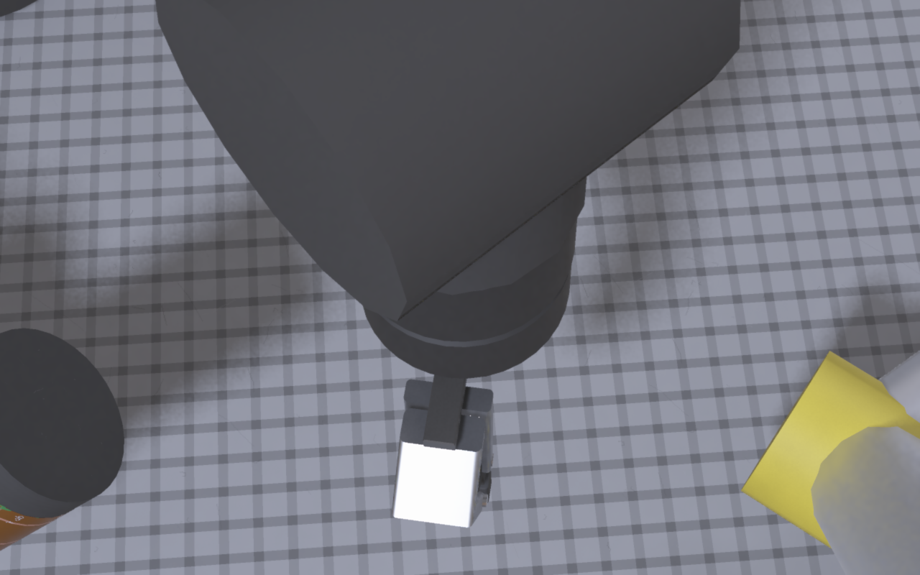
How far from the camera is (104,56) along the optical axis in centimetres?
83.6

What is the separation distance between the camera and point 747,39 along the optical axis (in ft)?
2.766

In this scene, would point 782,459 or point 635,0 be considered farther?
point 782,459

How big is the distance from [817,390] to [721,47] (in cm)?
30.5

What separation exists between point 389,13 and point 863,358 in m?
0.519

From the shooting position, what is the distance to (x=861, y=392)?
2.076ft

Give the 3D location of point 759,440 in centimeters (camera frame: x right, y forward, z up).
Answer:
(15.2, 75.0, -7.8)

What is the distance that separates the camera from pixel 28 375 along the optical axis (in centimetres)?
53.0

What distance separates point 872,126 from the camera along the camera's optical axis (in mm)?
821

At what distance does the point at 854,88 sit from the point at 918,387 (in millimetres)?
249

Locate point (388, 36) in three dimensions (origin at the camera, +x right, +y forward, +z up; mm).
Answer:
(-15, 309, 53)

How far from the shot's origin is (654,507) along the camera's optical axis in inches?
28.97

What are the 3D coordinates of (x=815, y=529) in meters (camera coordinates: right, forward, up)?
(0.154, 0.639, -0.105)

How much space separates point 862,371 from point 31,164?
0.454m

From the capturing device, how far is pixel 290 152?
1.104 ft

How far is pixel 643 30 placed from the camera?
0.333 meters

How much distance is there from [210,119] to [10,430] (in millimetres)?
181

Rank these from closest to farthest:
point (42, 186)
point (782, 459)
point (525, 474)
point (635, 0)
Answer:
point (635, 0)
point (782, 459)
point (525, 474)
point (42, 186)

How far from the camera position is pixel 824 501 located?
0.602 m

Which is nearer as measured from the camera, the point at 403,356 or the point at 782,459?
the point at 403,356

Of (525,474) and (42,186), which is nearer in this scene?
(525,474)

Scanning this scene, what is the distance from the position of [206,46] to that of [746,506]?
475 millimetres

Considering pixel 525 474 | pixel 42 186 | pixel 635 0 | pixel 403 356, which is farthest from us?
pixel 42 186
